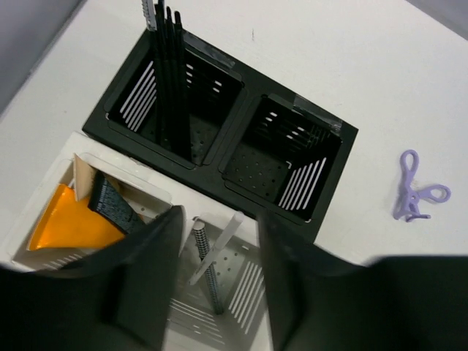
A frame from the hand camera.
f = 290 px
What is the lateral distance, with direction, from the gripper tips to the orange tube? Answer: 10.6 cm left
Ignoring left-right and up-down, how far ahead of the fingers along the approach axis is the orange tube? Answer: 1.6 cm
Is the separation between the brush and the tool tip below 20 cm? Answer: Yep
